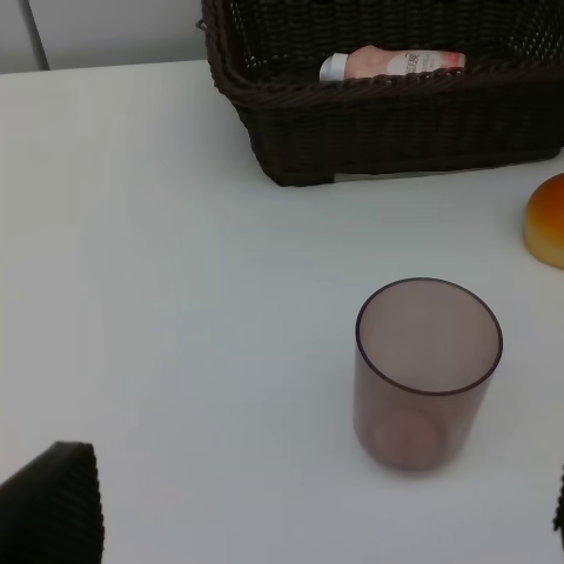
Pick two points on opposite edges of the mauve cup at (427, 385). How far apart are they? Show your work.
Actual size: about 10.1 cm
Opposite edges: (425, 469), (430, 279)
Size in the image = sqrt((430 - 425)^2 + (469 - 279)^2) = 190 px
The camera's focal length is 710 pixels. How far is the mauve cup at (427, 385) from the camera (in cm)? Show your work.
Distance from the camera = focal length * actual size / size in the image = 710 * 10.1 / 190 = 37.7 cm
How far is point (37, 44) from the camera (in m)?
0.649
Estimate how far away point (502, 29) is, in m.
0.626
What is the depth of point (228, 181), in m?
0.543
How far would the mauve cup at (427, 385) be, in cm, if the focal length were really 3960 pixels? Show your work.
Distance from the camera = focal length * actual size / size in the image = 3960 * 10.1 / 190 = 210.5 cm
